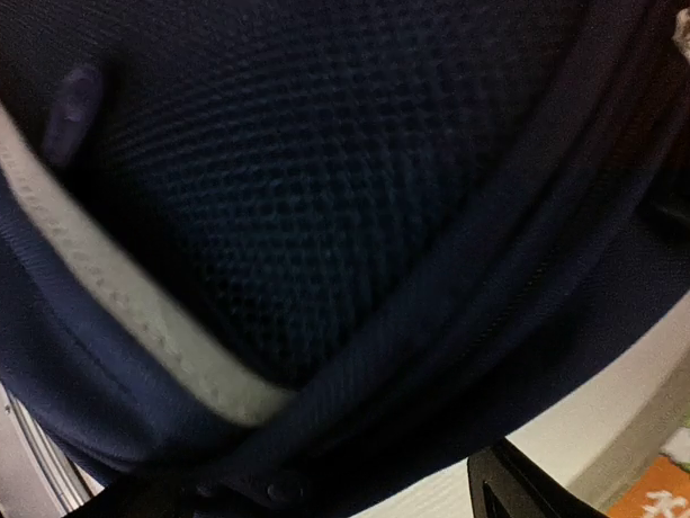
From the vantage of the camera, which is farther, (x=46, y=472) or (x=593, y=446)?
(x=46, y=472)

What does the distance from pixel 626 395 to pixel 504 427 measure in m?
0.08

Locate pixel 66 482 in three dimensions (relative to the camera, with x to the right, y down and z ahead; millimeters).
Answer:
(-275, 223, 271)

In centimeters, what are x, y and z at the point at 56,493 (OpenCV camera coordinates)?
(-31.2, 25.7, 28.6)

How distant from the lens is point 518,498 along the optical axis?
6.6 centimetres

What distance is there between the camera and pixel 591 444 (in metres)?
0.12

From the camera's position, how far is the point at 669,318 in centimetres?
11.0

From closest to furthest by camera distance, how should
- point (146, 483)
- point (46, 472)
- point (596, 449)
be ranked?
point (146, 483) < point (596, 449) < point (46, 472)

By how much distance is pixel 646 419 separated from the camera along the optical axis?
113 millimetres

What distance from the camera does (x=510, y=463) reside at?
7.4cm

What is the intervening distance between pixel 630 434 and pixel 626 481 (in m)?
0.02

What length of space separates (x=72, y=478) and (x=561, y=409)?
1.329ft

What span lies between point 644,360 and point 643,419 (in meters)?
0.03

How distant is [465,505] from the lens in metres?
0.14

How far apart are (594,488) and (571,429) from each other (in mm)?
33

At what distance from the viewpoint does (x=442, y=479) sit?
14.6 cm

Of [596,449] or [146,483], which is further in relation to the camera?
[596,449]

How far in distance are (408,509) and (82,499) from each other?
32.1cm

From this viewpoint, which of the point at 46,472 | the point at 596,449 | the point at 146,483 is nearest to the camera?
the point at 146,483

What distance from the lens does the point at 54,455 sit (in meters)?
0.28

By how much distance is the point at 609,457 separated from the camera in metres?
0.12

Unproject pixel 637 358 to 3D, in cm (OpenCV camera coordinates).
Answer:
(11.2, 3.8, 11.6)
